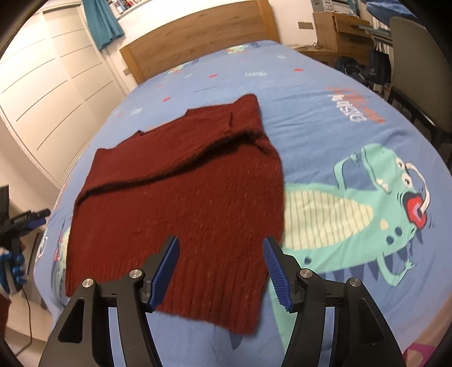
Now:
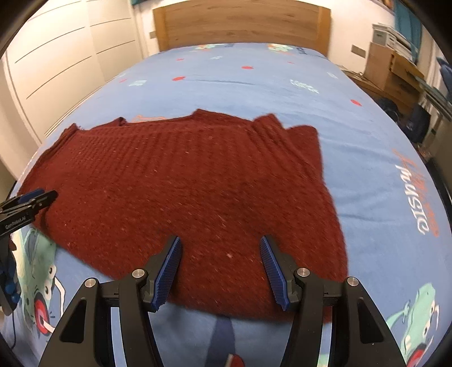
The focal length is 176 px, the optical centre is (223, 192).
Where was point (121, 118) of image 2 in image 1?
[139, 131]
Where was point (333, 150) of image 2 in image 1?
[272, 102]
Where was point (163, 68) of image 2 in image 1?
[151, 95]
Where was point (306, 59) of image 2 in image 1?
[260, 51]
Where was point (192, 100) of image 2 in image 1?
[182, 108]
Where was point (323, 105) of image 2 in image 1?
[268, 81]
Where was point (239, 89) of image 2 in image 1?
[210, 92]
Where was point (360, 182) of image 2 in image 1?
[292, 111]
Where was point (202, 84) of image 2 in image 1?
[185, 97]
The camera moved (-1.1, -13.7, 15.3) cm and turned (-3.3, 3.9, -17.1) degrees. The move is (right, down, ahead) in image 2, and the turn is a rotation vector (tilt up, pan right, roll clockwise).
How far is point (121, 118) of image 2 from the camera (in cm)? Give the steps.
Match in image 1: (139, 131)
Lens distortion: too large to triangulate
Estimated depth ≈ 29.2 cm
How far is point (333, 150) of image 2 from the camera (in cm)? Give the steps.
Match in image 1: (272, 102)
Lens distortion: too large to triangulate
Estimated depth ≈ 23.0 cm
